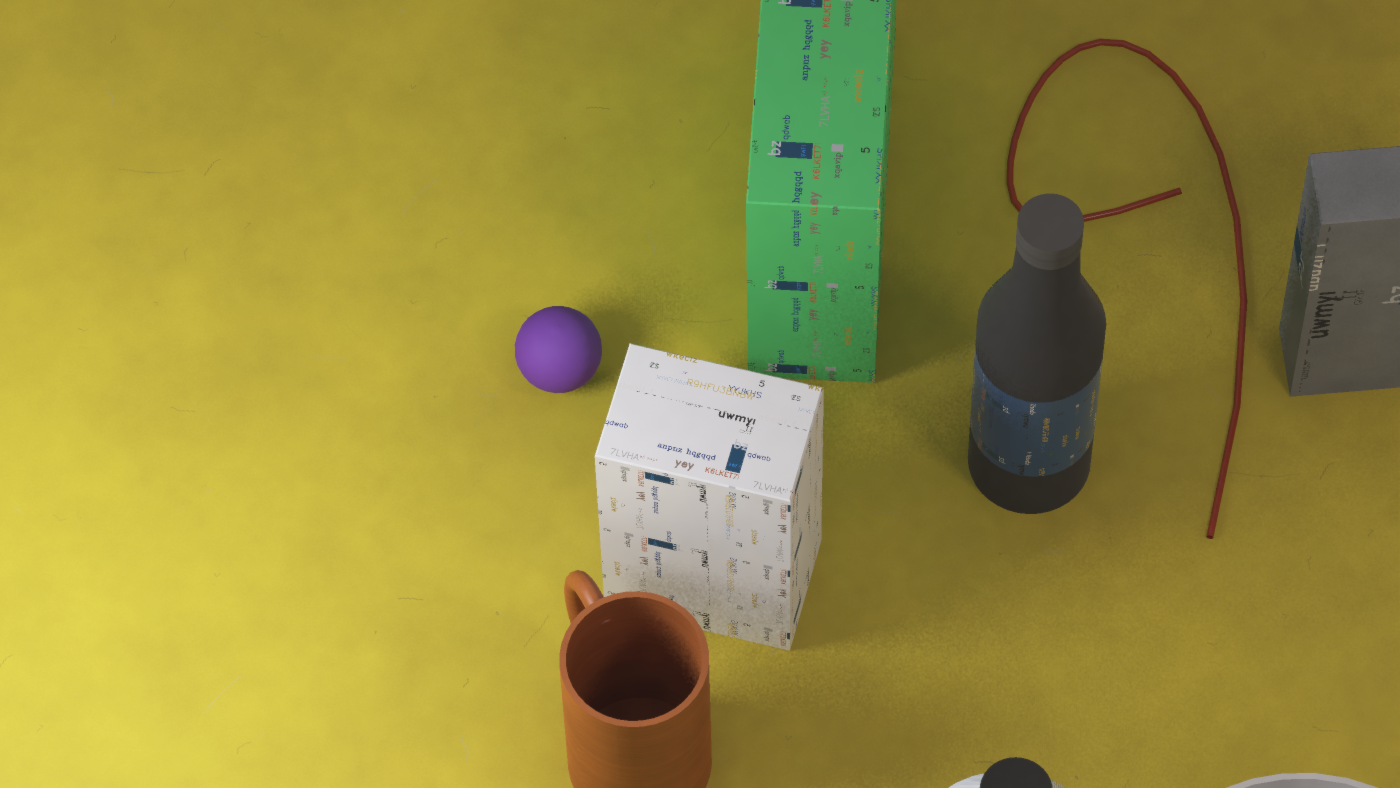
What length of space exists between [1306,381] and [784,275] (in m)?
0.27

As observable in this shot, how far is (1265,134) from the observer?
267.0 cm

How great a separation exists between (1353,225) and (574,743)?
0.43m

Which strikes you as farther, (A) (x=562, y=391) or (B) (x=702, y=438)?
(A) (x=562, y=391)

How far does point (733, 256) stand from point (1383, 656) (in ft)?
1.25

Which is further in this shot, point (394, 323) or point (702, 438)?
point (394, 323)

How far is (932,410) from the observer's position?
2.60 meters

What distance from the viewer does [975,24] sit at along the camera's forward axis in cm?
270.3

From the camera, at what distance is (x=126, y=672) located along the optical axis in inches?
99.91

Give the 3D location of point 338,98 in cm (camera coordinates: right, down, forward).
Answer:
(-18.3, -15.0, 268.8)

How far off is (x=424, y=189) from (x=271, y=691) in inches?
11.21

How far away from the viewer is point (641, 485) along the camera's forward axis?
242.5cm

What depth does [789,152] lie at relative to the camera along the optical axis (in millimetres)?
2471

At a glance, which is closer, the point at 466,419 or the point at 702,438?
the point at 702,438

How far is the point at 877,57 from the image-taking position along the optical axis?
2.50 metres

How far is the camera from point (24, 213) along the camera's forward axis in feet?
8.72

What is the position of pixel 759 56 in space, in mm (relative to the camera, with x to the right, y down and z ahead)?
(28, -159, 2496)
